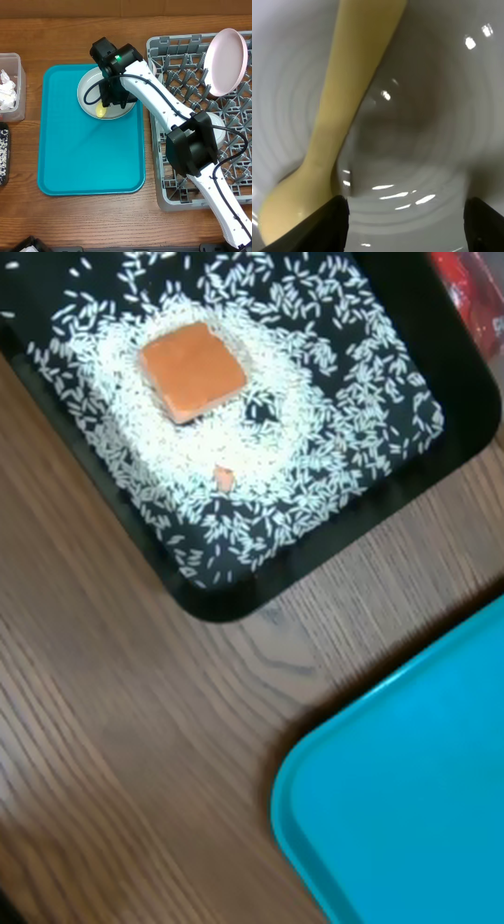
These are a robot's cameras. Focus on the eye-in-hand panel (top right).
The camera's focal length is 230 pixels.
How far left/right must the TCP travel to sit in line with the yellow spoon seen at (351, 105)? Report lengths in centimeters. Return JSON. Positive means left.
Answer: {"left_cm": 2.1}
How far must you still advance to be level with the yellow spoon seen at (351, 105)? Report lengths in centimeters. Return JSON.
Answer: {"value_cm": 1.1}
